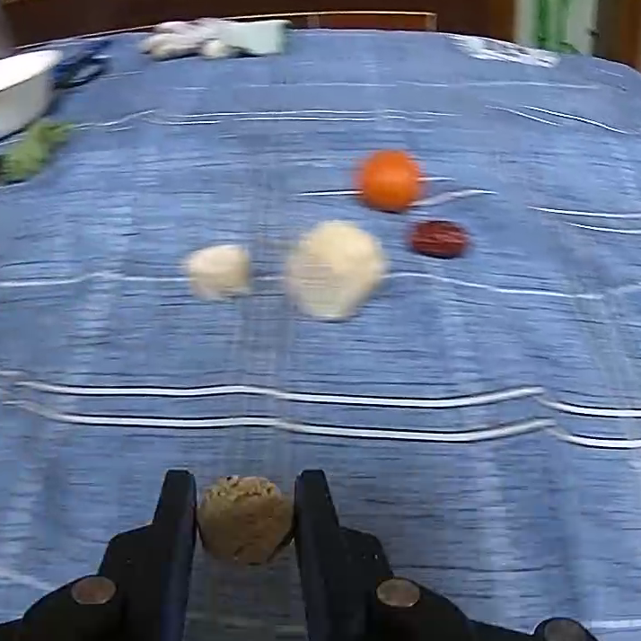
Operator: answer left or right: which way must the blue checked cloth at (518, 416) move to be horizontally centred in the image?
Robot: left
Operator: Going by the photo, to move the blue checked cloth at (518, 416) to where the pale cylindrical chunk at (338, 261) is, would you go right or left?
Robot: left
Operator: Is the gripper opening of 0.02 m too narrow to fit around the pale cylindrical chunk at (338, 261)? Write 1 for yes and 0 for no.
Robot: 1
